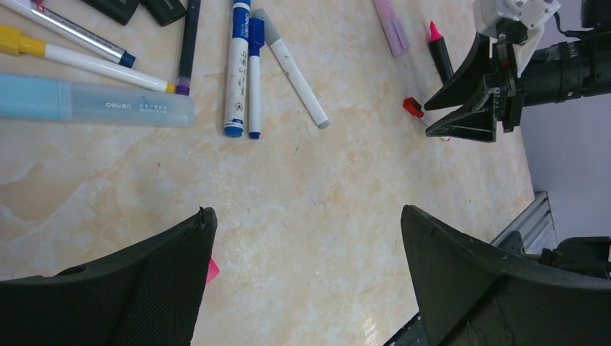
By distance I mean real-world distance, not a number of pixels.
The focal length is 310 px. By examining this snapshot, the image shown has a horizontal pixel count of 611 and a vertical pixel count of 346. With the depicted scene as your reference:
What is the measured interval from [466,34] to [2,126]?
2.044ft

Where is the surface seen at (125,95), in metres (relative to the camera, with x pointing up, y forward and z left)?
(0.049, 0.197, 0.119)

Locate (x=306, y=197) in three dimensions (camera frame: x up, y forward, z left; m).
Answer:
(-0.023, 0.296, 0.004)

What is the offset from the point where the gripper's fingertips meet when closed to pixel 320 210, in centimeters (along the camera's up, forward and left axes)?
(-1.7, 15.6, -1.0)

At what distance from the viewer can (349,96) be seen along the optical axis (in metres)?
0.346

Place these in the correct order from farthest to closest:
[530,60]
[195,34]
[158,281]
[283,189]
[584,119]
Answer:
1. [584,119]
2. [530,60]
3. [283,189]
4. [195,34]
5. [158,281]

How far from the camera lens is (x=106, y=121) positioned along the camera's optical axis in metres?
0.196

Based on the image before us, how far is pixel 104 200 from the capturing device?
198mm

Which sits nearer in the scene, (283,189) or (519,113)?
(283,189)

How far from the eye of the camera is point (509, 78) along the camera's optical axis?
0.298m

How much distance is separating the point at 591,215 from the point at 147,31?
86.6 centimetres

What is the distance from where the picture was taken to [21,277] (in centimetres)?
17.1

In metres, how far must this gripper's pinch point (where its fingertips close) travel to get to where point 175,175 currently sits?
0.126

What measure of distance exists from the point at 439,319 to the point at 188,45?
0.776 ft

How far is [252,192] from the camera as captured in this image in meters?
0.262

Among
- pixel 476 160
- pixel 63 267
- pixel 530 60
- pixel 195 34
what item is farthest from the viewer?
pixel 476 160

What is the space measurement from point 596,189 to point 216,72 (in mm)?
790

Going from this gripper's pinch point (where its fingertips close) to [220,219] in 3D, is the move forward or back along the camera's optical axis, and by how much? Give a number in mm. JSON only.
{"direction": "forward", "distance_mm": 94}

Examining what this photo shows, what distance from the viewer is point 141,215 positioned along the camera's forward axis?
210 millimetres

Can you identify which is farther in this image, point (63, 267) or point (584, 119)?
point (584, 119)

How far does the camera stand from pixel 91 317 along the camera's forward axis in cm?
6.3

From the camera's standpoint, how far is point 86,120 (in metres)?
0.188

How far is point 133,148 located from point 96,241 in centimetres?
6.3

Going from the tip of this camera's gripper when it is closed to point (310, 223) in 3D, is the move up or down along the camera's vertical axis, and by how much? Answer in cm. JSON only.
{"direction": "down", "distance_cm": 2.9}

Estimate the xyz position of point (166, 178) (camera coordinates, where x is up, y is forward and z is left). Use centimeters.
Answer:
(-0.4, 22.2, 10.3)

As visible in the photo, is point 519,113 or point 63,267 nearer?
point 63,267

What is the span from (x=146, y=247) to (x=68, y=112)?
0.447 feet
